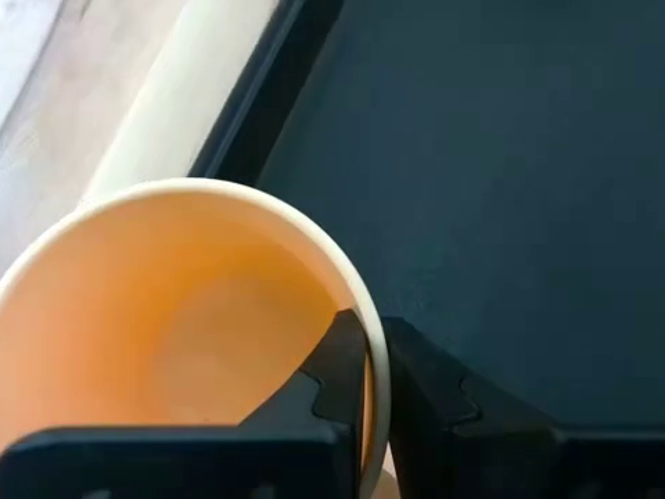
<question>Is the spot at 194,300 located more distant from the camera compared to the spot at 7,89?
A. No
B. Yes</question>
<answer>A</answer>
<question>Determine the distance from the spot at 186,412 to the spot at 585,255.
A. 123 millimeters
B. 323 millimeters
C. 199 millimeters
D. 76 millimeters</question>
<answer>C</answer>
<question>Range to the spot at 108,331?
A. 128 millimeters
B. 241 millimeters
C. 37 millimeters
D. 68 millimeters</question>
<answer>A</answer>
<question>Checking: how far is the spot at 585,255 from my camera right now?
A. 225 millimeters
B. 127 millimeters
C. 71 millimeters
D. 40 millimeters</question>
<answer>A</answer>
<question>Okay, the spot at 166,373 versus the spot at 60,42: which one's closer to the camera?
A. the spot at 166,373
B. the spot at 60,42</question>
<answer>A</answer>
